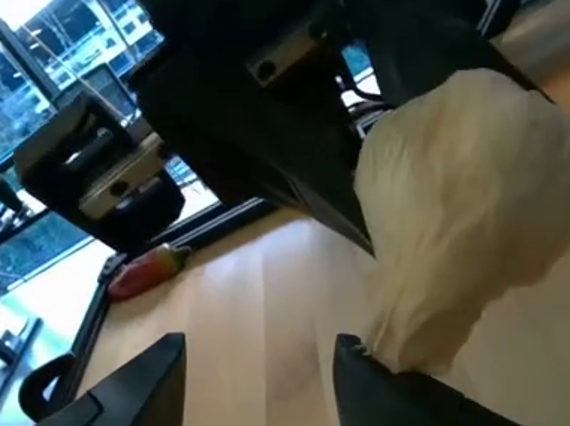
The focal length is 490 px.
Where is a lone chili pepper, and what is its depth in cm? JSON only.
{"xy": [144, 271], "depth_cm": 62.4}
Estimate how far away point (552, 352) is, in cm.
27.5
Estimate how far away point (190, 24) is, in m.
0.146
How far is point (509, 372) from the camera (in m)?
0.281
